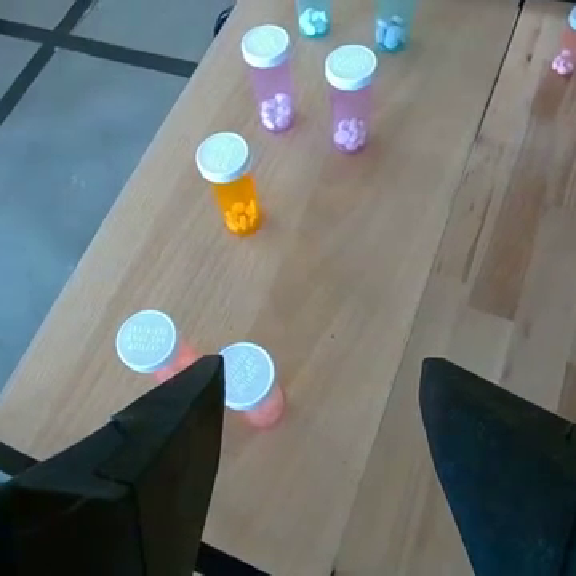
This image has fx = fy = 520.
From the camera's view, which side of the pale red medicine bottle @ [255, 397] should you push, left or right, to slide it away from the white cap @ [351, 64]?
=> right
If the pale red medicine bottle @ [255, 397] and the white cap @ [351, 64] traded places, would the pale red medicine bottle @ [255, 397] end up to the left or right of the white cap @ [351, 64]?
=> right
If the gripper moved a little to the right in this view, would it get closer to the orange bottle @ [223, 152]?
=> no
